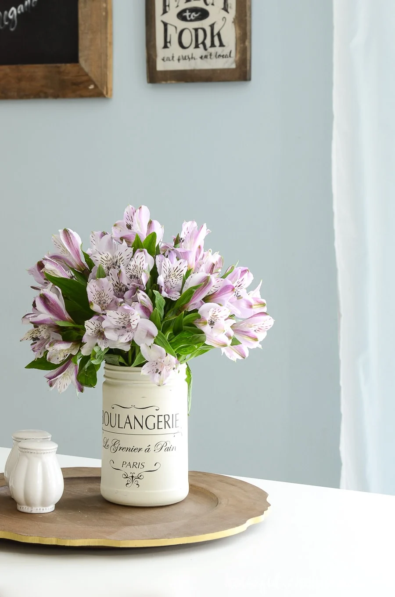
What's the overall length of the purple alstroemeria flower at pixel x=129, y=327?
Around 0.062 m.
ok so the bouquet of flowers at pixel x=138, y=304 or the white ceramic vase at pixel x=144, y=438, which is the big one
The bouquet of flowers.
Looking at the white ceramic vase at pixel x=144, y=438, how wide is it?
Around 0.101 m.
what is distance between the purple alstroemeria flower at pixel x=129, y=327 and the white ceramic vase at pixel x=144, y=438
Around 0.145 m.
